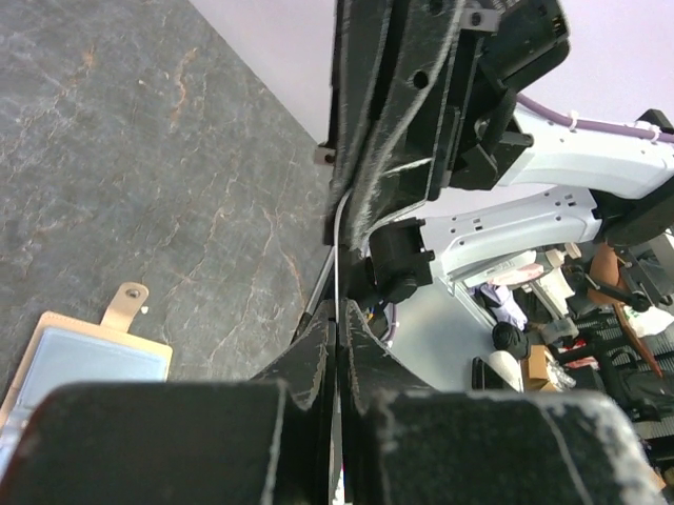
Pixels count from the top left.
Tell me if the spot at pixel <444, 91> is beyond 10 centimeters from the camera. Yes
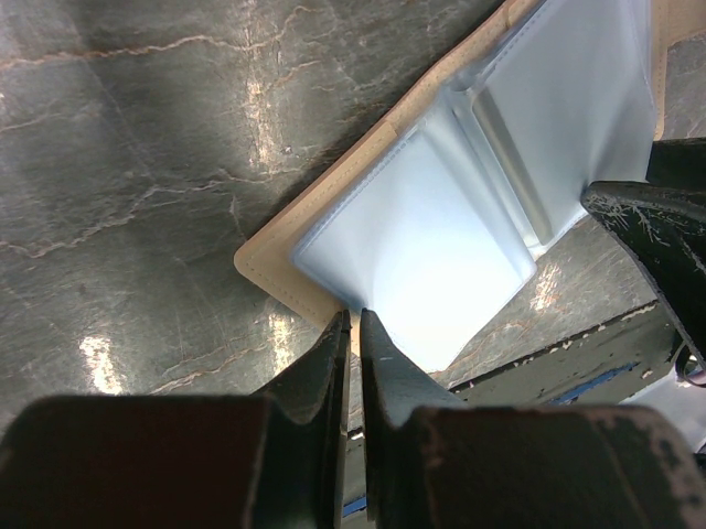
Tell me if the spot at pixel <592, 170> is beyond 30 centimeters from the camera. No
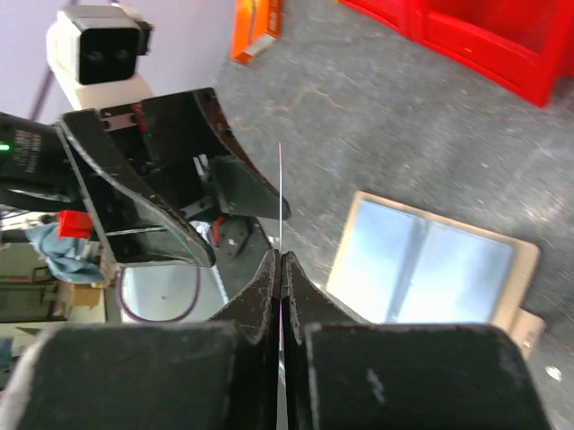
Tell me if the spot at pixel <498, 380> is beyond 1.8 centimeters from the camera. Yes
